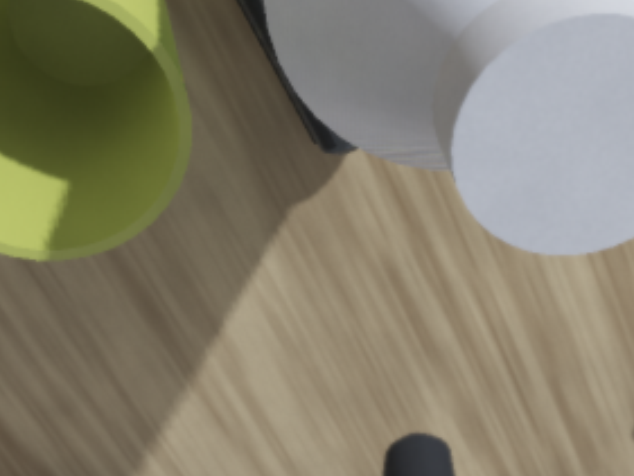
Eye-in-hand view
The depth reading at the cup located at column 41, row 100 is 0.313 metres.
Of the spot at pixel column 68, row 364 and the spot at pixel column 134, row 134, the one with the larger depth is the spot at pixel column 68, row 364.
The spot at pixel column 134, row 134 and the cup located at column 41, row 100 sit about 0.039 metres from each other.
